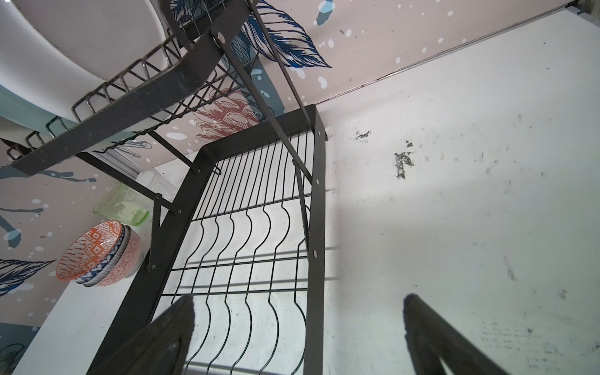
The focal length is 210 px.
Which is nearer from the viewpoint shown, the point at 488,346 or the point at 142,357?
the point at 142,357

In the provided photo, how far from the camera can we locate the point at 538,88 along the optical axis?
284 mm

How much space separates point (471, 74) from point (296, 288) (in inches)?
16.44

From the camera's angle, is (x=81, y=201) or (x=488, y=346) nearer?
(x=488, y=346)

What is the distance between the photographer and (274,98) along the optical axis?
21.28 inches

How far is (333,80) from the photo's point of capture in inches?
19.37

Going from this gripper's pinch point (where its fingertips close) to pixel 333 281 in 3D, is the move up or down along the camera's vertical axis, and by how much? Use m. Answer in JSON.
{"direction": "down", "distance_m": 0.061}

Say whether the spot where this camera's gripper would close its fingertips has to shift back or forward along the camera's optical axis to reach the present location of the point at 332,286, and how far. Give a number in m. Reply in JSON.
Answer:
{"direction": "forward", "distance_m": 0.161}

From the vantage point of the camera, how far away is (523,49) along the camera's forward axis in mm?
328

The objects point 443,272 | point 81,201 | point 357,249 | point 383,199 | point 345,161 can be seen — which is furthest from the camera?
point 81,201

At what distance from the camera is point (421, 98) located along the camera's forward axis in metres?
0.365

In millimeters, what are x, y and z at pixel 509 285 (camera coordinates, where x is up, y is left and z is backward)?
(-86, -191, -190)

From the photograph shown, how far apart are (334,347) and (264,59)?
1.674 ft

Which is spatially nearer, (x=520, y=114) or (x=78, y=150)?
(x=78, y=150)

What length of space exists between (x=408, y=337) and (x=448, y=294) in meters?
0.157

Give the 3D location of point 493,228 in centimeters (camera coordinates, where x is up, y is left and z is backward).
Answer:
(-4.3, -20.2, -21.8)

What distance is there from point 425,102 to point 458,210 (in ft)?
0.642

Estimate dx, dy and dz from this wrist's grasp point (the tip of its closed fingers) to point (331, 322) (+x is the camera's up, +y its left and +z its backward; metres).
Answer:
(-0.094, -0.037, -0.141)

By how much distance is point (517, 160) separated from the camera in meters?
0.245

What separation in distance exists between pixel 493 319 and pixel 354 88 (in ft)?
1.461

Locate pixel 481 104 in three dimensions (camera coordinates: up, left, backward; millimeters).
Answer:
(109, -267, -308)

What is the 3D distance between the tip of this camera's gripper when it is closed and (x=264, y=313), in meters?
0.207

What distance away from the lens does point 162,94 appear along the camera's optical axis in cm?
13.7

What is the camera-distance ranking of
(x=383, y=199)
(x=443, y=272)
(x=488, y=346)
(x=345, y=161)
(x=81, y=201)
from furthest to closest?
(x=81, y=201), (x=345, y=161), (x=383, y=199), (x=443, y=272), (x=488, y=346)

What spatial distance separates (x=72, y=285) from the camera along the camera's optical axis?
1.745 feet

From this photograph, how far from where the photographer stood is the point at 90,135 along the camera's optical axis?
0.555ft
